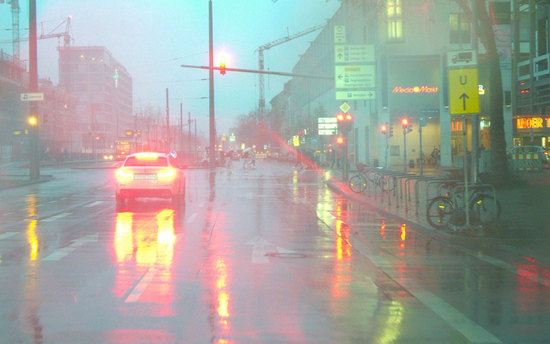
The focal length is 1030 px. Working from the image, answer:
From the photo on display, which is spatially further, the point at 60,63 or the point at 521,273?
the point at 60,63

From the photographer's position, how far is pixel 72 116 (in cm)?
5081

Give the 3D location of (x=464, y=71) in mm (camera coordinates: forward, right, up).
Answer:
(19760, 3658, 1921)

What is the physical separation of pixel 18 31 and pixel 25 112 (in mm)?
3891

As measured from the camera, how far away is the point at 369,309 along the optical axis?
51157 mm

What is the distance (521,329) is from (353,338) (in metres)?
31.8

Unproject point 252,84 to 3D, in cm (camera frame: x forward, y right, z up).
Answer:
(5116, -113, 432)

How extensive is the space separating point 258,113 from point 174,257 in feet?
75.4

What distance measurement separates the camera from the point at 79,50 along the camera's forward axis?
166ft

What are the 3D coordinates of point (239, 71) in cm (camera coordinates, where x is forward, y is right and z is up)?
(5113, -177, 496)

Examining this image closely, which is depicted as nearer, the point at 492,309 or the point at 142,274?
the point at 492,309

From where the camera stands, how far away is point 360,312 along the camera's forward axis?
51.1m

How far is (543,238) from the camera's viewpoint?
18503mm

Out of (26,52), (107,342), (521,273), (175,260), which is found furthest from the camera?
(26,52)

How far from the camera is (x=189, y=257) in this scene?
29043mm

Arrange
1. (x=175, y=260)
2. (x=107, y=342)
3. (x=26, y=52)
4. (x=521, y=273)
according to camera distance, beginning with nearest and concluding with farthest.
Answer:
1. (x=107, y=342)
2. (x=521, y=273)
3. (x=175, y=260)
4. (x=26, y=52)

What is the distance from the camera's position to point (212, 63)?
167ft

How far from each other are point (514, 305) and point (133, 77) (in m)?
34.7

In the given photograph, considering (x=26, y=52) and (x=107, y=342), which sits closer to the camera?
(x=107, y=342)

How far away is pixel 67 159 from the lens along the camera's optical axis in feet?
167

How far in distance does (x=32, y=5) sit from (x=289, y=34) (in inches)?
499

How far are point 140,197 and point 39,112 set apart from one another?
76.3 feet

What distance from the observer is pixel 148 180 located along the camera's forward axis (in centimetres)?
2897
